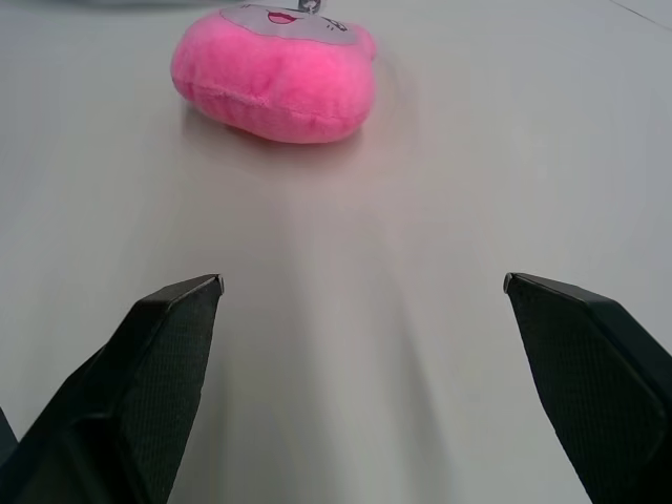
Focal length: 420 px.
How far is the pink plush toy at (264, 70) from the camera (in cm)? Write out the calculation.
Physical span ≈ 9.1 cm
Edges: (175, 51), (373, 94)
Span in the image = √((373 − 175)² + (94 − 51)²) = 203 px
Depth = focal length × physical span ÷ span in the image = 420 × 9.1 ÷ 203 = 18.8 cm
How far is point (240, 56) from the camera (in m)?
0.17
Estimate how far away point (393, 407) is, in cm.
15.4
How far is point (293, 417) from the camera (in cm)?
15.3
